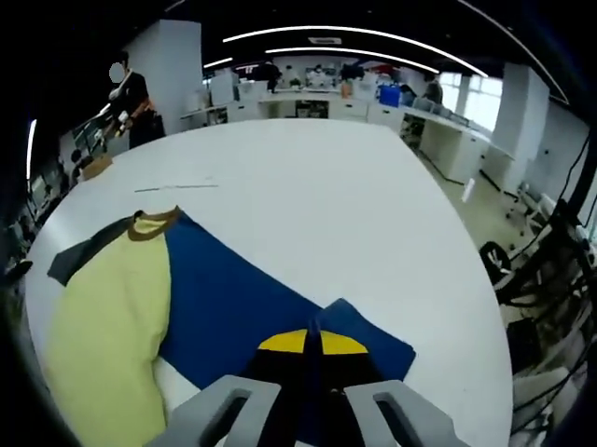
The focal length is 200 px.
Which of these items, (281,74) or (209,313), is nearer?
(209,313)

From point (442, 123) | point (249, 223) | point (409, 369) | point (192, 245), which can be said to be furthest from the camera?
point (442, 123)

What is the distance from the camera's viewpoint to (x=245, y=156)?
1.428ft

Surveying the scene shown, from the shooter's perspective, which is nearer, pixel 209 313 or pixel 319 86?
pixel 209 313

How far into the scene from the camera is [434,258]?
220 mm

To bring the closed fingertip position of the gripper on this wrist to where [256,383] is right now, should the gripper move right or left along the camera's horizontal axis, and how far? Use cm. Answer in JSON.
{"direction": "left", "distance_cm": 3.1}

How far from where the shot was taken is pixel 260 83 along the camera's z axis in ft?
5.603

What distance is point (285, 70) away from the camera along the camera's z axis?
3873mm

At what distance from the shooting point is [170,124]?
1791mm

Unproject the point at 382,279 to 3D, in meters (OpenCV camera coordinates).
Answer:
(0.081, 0.044, 0.201)

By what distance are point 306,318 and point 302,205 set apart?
174mm

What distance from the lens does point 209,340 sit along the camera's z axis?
0.145 meters

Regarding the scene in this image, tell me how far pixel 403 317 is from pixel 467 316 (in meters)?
0.089

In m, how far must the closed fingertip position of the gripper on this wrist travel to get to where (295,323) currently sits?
0.048

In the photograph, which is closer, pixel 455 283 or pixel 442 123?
pixel 455 283

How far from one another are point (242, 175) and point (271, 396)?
1.254 ft

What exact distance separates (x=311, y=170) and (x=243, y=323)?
30.6 cm

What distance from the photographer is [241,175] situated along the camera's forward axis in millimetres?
365

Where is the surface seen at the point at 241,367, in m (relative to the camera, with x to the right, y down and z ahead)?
(-0.056, 0.107, 0.133)

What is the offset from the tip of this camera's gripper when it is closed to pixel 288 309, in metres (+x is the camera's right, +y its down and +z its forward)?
(-0.030, 0.010, 0.048)

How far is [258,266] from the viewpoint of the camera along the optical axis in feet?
0.698

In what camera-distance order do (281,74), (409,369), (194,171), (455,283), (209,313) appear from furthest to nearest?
1. (281,74)
2. (194,171)
3. (455,283)
4. (209,313)
5. (409,369)

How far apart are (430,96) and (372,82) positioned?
232.5 cm

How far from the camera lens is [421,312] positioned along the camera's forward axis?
171 millimetres

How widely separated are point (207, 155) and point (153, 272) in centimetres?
40.8

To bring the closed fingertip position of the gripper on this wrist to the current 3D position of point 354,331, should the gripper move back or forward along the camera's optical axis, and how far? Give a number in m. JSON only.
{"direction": "forward", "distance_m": 0.026}

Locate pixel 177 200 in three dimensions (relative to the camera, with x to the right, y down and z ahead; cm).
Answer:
(-24.8, -7.4, 31.2)
